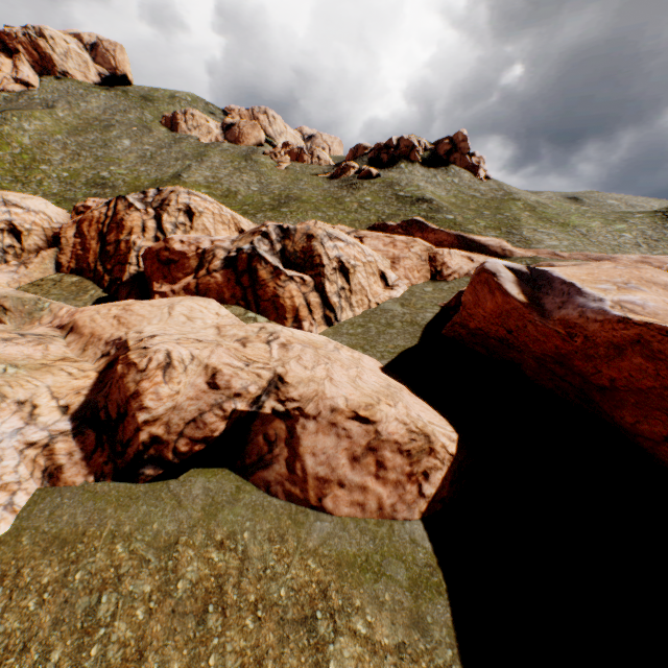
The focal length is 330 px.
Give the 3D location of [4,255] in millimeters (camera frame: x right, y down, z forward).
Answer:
(-29563, -7074, 29984)

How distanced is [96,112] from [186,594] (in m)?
102

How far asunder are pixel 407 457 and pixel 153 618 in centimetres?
878

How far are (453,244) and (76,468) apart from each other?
1352 inches

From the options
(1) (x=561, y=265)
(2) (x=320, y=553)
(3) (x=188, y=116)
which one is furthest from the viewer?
(3) (x=188, y=116)

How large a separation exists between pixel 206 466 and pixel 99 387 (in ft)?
19.2

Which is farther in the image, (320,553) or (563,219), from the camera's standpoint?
(563,219)

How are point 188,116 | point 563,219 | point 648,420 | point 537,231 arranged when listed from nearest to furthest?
point 648,420, point 537,231, point 563,219, point 188,116

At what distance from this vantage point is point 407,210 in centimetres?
4950

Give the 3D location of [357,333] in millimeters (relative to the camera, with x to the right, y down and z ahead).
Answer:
(1579, -35, 22453)

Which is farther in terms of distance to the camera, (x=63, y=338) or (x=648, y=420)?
(x=63, y=338)

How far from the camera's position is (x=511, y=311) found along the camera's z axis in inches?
627

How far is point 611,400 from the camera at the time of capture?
1334 centimetres

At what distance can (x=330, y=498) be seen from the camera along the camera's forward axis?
1184 cm

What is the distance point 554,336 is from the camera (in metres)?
14.1

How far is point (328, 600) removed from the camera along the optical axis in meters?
9.46

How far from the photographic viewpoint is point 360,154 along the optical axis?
76500 millimetres

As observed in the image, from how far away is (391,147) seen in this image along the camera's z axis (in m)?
67.9

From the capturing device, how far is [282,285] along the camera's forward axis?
22547 millimetres

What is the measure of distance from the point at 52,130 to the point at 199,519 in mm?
83561

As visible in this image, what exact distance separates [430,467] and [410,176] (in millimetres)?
62345

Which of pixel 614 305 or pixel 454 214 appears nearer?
pixel 614 305

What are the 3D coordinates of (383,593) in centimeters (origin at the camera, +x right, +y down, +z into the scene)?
(143, 746, 960)
